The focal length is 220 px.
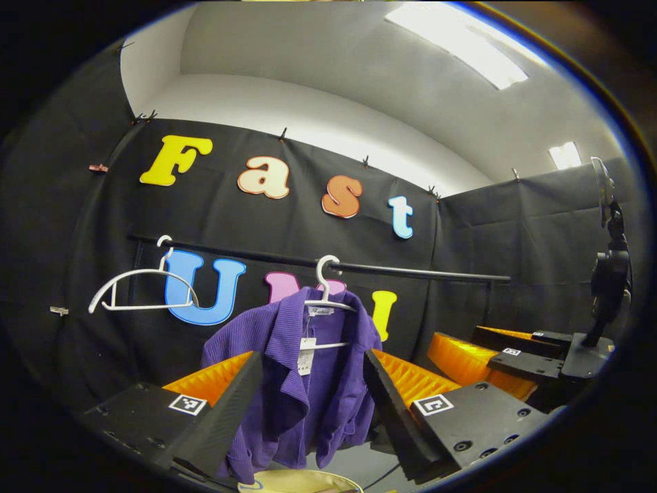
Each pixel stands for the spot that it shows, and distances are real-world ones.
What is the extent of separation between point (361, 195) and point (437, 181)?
1297 mm

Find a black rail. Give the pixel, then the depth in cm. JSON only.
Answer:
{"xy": [410, 272], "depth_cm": 37.6}

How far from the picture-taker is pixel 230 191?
2.734 ft

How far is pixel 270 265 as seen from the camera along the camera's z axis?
836 mm

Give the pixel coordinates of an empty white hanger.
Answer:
[139,291]

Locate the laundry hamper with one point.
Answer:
[304, 481]

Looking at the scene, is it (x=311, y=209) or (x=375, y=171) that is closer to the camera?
(x=311, y=209)

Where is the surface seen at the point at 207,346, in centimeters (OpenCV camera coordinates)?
(-17.1, 16.3, 24.7)

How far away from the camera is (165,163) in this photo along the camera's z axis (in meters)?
0.722

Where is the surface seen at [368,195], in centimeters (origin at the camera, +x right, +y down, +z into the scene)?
(21.1, -30.1, 110.1)

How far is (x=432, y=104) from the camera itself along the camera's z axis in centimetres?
160.6

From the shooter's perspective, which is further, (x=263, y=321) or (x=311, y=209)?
(x=311, y=209)

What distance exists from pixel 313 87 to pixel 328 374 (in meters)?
2.700

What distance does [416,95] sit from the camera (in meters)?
1.565

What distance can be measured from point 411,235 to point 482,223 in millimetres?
411

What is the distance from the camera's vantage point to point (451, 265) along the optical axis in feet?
3.214

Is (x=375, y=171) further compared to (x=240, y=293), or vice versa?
(x=375, y=171)

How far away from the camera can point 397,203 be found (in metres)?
1.121

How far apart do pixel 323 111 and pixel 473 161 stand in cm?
200.1

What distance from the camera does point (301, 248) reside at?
2.967 ft

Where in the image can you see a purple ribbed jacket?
(304, 383)
